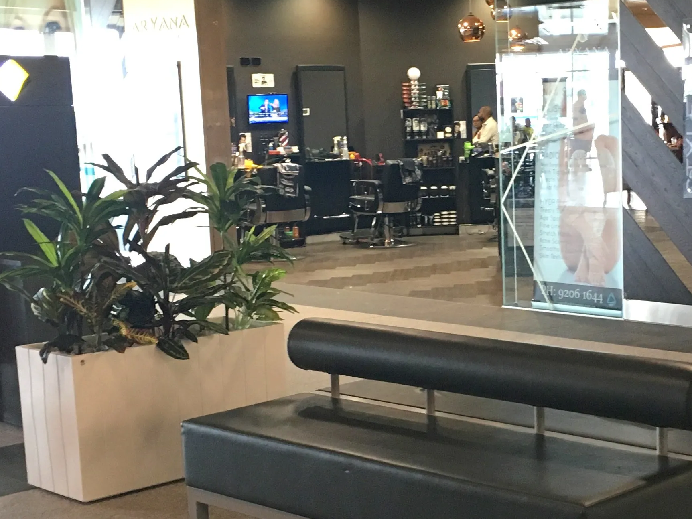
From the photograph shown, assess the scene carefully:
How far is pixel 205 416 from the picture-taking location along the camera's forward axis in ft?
14.5

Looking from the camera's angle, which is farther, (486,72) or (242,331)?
(486,72)

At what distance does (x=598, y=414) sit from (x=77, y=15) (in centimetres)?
971

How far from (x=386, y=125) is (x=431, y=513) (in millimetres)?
15580

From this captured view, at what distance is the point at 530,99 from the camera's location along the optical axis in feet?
29.4

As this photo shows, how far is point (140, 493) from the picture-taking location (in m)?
5.27

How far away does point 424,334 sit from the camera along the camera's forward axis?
4.10 m

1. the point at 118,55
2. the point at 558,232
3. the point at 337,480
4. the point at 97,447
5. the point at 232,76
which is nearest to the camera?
the point at 337,480

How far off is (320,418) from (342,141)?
13.9 meters

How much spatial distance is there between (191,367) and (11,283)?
0.79 metres

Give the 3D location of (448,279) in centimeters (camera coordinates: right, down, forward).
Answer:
(90, 18, 1141)

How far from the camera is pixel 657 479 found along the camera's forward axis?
3294 mm

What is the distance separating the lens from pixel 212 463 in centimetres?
429

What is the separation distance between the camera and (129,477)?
5260 mm

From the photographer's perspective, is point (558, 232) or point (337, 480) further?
point (558, 232)

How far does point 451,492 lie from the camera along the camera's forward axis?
3441 millimetres

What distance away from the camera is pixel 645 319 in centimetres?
830

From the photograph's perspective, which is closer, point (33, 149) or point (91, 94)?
point (33, 149)

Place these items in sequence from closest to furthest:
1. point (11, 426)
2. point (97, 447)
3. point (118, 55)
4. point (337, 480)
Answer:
1. point (337, 480)
2. point (97, 447)
3. point (11, 426)
4. point (118, 55)

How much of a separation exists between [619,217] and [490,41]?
1033cm

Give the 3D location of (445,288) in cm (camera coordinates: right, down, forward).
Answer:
(83, 25, 1075)

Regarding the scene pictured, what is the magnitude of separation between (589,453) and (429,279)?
7.95m

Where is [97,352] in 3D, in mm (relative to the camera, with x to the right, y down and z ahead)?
(-956, 366, 5190)
